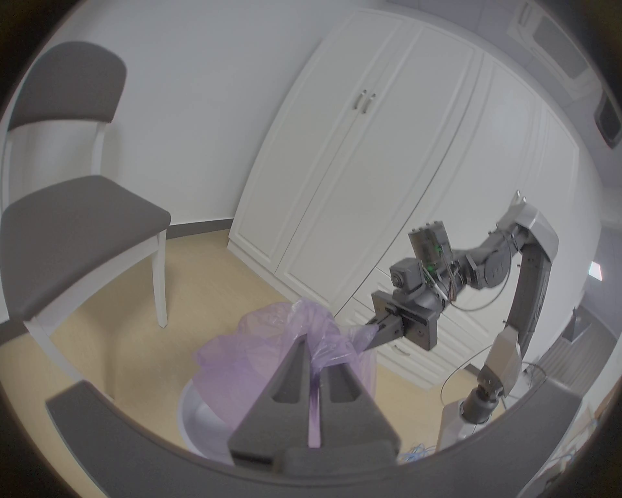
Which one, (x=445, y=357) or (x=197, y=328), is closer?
(x=197, y=328)

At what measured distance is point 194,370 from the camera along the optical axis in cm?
40.0

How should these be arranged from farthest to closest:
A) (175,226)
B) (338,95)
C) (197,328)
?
(175,226) > (338,95) > (197,328)

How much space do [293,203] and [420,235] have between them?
2.173 feet

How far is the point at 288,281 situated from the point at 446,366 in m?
1.001

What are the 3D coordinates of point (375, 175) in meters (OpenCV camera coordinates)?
(0.267, -0.307, 0.629)

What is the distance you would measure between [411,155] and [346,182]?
11.53 inches

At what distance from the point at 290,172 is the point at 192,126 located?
1.750 feet

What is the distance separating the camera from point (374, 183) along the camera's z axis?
63.7 cm

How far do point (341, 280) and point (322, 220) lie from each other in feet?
0.955

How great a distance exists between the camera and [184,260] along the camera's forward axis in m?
0.762

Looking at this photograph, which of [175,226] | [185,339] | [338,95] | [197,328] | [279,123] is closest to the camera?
[185,339]

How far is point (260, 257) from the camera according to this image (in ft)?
3.063

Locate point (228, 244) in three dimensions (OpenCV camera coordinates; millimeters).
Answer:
(-532, -38, 1035)

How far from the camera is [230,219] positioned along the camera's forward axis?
47.66 inches

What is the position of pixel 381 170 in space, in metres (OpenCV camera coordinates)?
(0.290, -0.326, 0.614)

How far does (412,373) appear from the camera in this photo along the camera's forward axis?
0.718 metres

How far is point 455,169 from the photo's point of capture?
19.49 inches

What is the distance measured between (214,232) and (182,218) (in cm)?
29.3

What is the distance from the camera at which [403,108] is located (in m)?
0.512

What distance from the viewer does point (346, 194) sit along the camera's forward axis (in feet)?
2.266

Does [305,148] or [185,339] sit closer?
[185,339]

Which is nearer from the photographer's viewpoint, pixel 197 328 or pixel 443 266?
pixel 443 266
